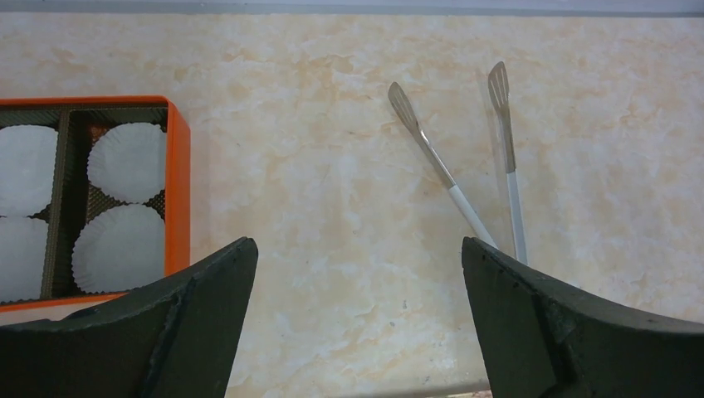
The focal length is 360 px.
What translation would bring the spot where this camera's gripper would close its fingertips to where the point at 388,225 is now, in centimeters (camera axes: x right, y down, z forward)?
(3.6, 1.1, 27.4)

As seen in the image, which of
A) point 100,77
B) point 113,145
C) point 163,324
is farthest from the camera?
point 100,77

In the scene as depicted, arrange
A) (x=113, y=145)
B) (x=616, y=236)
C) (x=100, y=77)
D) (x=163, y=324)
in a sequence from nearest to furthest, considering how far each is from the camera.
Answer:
1. (x=163, y=324)
2. (x=113, y=145)
3. (x=100, y=77)
4. (x=616, y=236)

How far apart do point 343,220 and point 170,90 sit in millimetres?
261

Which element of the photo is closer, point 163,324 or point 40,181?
point 163,324

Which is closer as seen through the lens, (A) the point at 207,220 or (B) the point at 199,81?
(A) the point at 207,220

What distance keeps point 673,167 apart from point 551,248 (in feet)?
0.777

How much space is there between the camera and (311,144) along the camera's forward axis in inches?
17.20

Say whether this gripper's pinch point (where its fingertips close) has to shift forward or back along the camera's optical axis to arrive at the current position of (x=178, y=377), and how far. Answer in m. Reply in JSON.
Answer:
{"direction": "back", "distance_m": 0.063}

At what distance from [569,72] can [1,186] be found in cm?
71.6

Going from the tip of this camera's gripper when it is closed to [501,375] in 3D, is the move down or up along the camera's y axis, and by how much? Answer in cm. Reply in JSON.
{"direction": "down", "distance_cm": 3.3}

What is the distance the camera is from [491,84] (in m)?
0.492

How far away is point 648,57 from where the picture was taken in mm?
548

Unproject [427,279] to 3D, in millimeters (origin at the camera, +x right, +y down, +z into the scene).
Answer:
(80, 92, 413)

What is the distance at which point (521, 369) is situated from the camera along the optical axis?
9.2 centimetres

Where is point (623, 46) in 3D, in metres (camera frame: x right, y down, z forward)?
(0.411, -0.237, 0.547)

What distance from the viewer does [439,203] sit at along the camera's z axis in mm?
439

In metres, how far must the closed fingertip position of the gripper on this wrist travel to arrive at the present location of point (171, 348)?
0.081

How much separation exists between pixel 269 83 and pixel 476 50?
0.294 metres

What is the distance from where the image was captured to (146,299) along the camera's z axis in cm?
8.1

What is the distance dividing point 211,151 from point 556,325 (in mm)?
411

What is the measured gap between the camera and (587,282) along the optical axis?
17.27 inches

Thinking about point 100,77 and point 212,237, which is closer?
point 212,237

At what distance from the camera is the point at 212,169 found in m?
0.412

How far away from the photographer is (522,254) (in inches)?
17.19

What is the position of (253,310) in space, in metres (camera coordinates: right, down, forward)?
(-0.111, 0.119, 0.380)

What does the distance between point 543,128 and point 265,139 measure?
0.370m
